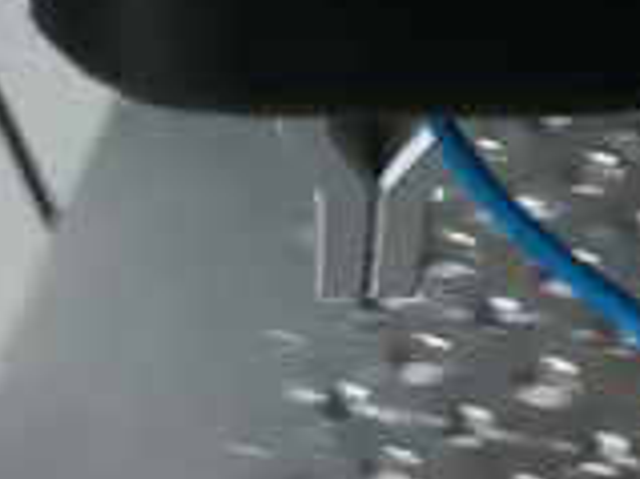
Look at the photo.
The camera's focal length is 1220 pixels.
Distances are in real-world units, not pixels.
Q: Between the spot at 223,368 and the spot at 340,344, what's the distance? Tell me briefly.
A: 2.0 centimetres
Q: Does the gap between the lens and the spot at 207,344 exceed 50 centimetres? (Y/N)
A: N
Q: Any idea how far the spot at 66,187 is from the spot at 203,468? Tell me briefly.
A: Around 6.8 centimetres.
